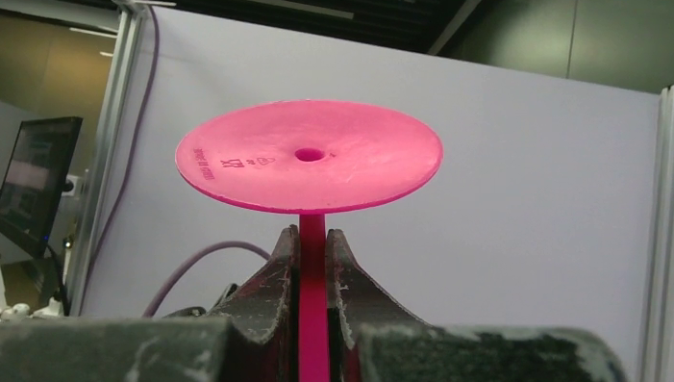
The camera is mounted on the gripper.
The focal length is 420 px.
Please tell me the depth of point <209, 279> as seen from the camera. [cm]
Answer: 72.8 centimeters
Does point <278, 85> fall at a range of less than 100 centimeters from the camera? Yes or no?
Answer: yes
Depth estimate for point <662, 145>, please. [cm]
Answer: 77.1 centimeters
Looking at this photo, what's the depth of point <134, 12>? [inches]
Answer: 28.5 inches
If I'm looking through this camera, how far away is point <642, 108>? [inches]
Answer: 31.1 inches
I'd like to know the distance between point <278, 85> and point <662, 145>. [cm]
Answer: 72.0 centimeters
